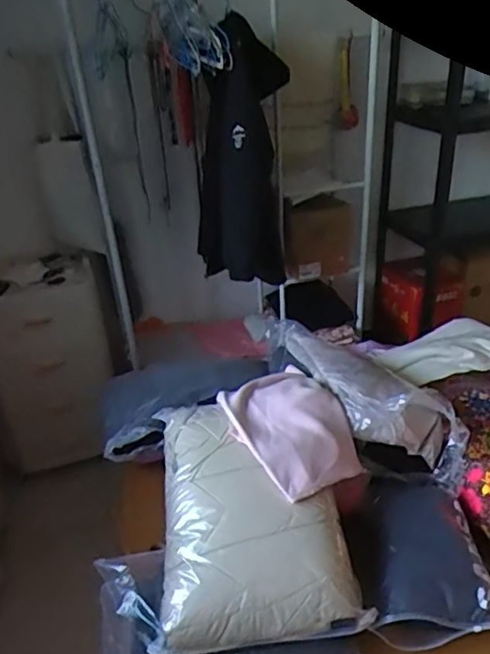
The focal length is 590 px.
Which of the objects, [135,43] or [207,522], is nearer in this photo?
[207,522]

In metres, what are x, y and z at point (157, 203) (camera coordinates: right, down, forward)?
(-0.331, -0.468, 2.313)

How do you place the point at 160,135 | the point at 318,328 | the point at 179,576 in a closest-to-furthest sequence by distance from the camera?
the point at 179,576, the point at 160,135, the point at 318,328

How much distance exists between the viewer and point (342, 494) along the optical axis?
4.013ft

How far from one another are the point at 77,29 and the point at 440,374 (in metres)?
1.492

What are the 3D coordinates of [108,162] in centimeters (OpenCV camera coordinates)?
(-45.7, -55.1, 206.2)

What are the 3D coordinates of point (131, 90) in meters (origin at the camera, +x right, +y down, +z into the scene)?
(-0.399, -0.834, 2.193)

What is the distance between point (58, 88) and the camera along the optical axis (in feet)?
7.075

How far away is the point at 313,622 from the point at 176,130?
69.53 inches

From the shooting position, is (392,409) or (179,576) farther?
(392,409)

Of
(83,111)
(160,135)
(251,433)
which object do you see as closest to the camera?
(251,433)

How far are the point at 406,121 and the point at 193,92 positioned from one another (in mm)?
970

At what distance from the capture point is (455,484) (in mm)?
1310

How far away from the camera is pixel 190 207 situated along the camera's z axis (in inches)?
93.78

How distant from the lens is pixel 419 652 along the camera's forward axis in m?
1.051

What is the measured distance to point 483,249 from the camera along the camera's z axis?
8.380 ft

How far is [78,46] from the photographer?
191.9 cm

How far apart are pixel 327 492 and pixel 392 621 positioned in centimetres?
26.3

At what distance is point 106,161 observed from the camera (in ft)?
6.707

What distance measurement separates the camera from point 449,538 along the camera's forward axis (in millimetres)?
1150

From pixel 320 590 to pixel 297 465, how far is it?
23.4 cm

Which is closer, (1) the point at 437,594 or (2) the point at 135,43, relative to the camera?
(1) the point at 437,594

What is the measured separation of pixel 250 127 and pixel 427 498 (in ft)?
3.640
